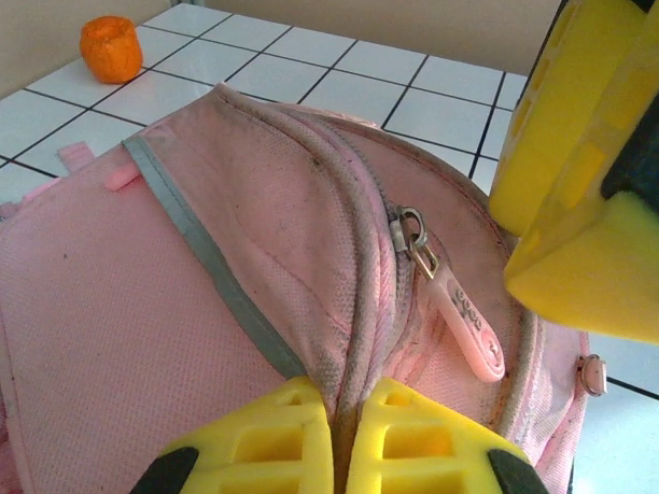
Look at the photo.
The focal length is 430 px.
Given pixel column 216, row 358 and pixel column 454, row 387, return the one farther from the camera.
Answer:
Farther: pixel column 216, row 358
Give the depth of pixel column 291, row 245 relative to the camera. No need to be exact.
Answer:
About 13 centimeters.
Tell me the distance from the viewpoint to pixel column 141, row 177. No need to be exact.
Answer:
Around 19 centimeters.
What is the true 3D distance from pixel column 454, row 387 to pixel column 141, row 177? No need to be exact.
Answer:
Just about 16 centimeters.
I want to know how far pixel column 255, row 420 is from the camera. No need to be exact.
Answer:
Approximately 7 centimeters.
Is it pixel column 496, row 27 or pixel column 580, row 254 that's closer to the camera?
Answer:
Closer: pixel column 580, row 254
